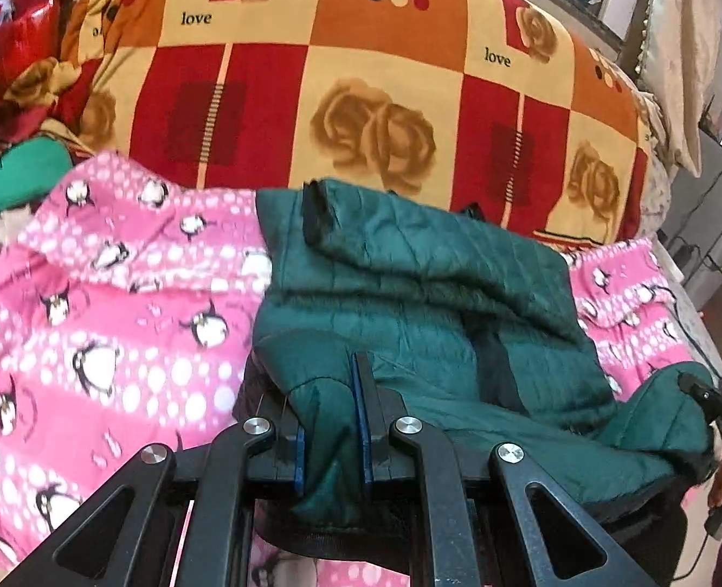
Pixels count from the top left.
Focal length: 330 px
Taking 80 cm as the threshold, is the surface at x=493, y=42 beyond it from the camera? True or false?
False
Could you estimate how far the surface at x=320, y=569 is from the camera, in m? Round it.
0.17 m
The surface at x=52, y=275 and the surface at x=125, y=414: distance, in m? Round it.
0.19 m
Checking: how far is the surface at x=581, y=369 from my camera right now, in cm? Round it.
36 cm
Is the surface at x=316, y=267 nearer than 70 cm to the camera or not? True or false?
True
